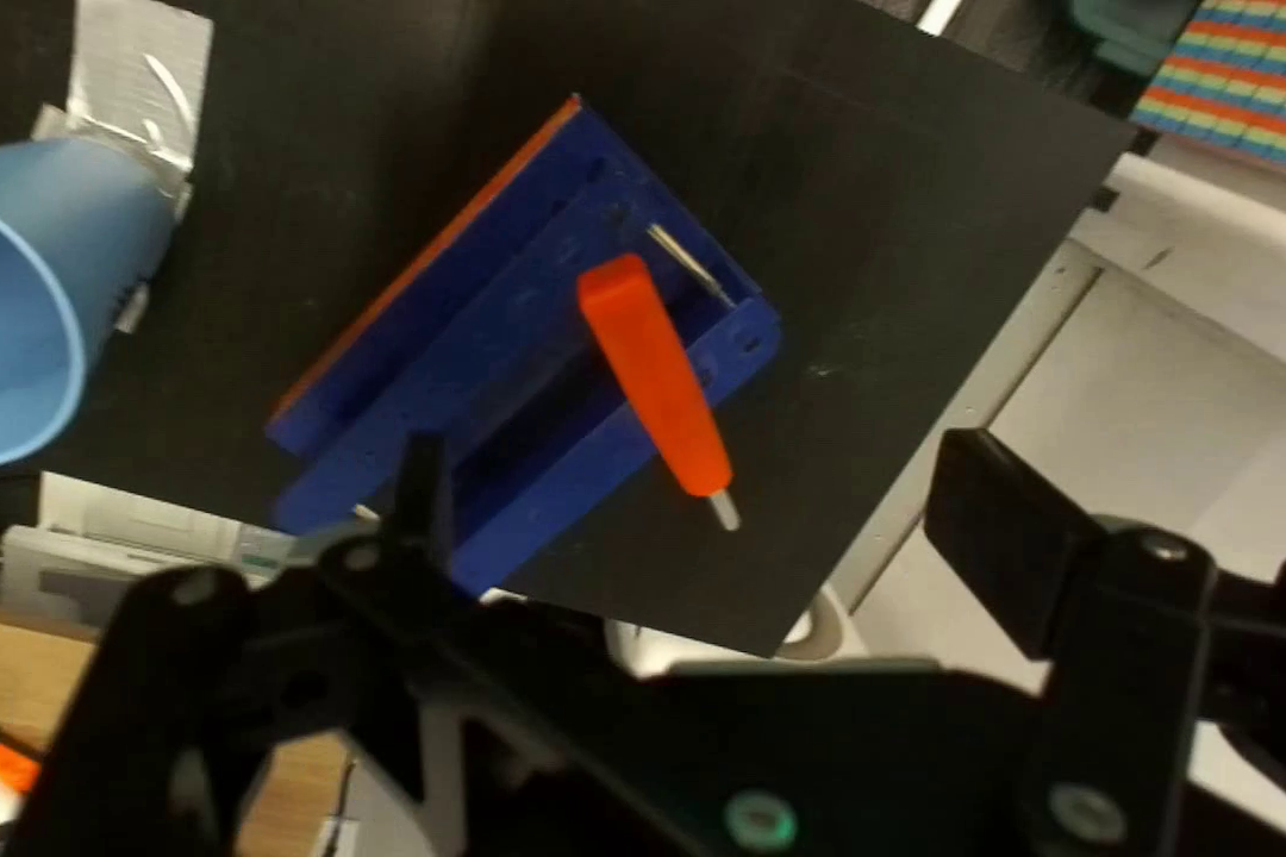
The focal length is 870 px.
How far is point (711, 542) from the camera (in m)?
0.497
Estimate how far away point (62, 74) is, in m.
0.352
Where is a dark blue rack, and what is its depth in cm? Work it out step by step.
Position in the image: (487, 358)
Edge pixels: (396, 282), (612, 490)
Span in the image = √((612 − 396)² + (490 − 282)²) = 300 px
Physical span ≈ 11.9 cm
Distance = focal length × physical span ÷ span in the image = 870 × 11.9 ÷ 300 = 34.5 cm
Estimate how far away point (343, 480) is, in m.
0.358
